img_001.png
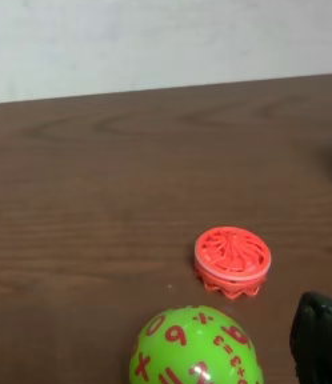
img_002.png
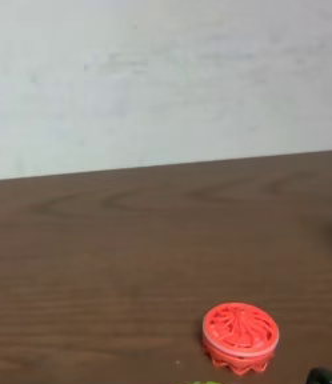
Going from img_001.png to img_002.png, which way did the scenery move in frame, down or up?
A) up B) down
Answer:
B
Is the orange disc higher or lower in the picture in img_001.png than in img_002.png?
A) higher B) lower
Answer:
A
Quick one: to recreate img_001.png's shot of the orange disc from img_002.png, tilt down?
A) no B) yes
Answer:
B
